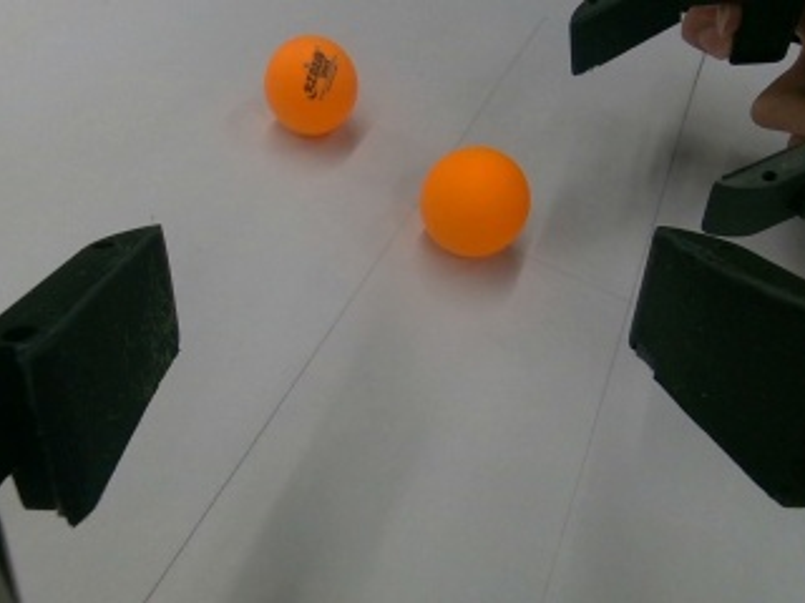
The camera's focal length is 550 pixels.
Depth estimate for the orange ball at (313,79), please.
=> 0.217 metres
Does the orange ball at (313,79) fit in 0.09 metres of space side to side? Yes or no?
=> yes
